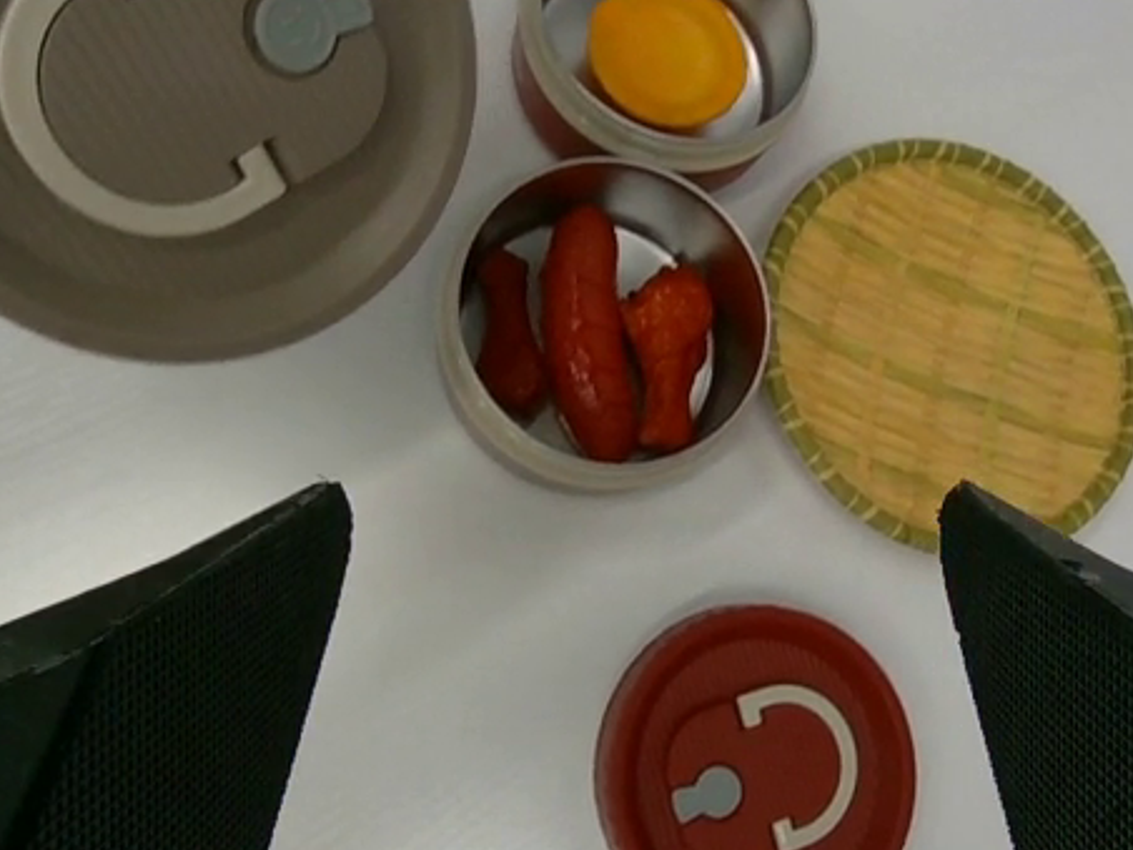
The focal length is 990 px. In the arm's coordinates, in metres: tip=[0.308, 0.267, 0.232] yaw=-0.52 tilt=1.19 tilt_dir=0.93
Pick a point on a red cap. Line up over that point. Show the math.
Red cap: pixel (753, 763)
Where the gripper would land: (465, 599)
Gap right in the image ≈ 0.100 m
Gap up in the image ≈ -0.054 m
Image right, in the arm's axes = (cos(yaw), sin(yaw)) = (cos(-0.52), sin(-0.52)) = (0.868, -0.497)
Image up, in the arm's axes = (-sin(yaw), cos(yaw)) = (0.497, 0.868)
Move = gap right × image right + gap up × image up = 0.100 × (0.868, -0.497) + (-0.054) × (0.497, 0.868) = (0.060, -0.097) m
Target = tip + move = (0.308, 0.267) + (0.060, -0.097) = (0.368, 0.170) m
Length of the move = √(0.060² + (-0.097)²) = 0.114 m
Lined up before the move (within 0.02 m)? 0.114 ≥ 0.02, so no
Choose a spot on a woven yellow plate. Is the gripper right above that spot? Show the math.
Woven yellow plate: pixel (953, 319)
Where the gripper would land: (465, 599)
Gap right in the image ≈ 0.197 m
Gap up in the image ≈ 0.119 m
Image right, in the arm's axes = (cos(yaw), sin(yaw)) = (cos(-0.52), sin(-0.52)) = (0.868, -0.497)
Image up, in the arm's axes = (-sin(yaw), cos(yaw)) = (0.497, 0.868)
Move = gap right × image right + gap up × image up = 0.197 × (0.868, -0.497) + 0.119 × (0.497, 0.868) = (0.230, 0.005) m
Target = tip + move = (0.308, 0.267) + (0.230, 0.005) = (0.538, 0.272) m
Length of the move = √(0.230² + 0.005²) = 0.230 m
Lined up (within 0.02 m)? 0.230 ≥ 0.02, so no
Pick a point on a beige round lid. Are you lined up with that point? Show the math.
Beige round lid: pixel (164, 136)
Where the gripper would land: (465, 599)
Gap right in the image ≈ -0.082 m
Gap up in the image ≈ 0.072 m
Image right, in the arm's axes = (cos(yaw), sin(yaw)) = (cos(-0.52), sin(-0.52)) = (0.868, -0.497)
Image up, in the arm's axes = (-sin(yaw), cos(yaw)) = (0.497, 0.868)
Move = gap right × image right + gap up × image up = -0.082 × (0.868, -0.497) + 0.072 × (0.497, 0.868) = (-0.035, 0.103) m
Target = tip + move = (0.308, 0.267) + (-0.035, 0.103) = (0.273, 0.370) m
Length of the move = √((-0.035)² + 0.103²) = 0.109 m
Lined up (within 0.02 m)? 0.109 ≥ 0.02, so no
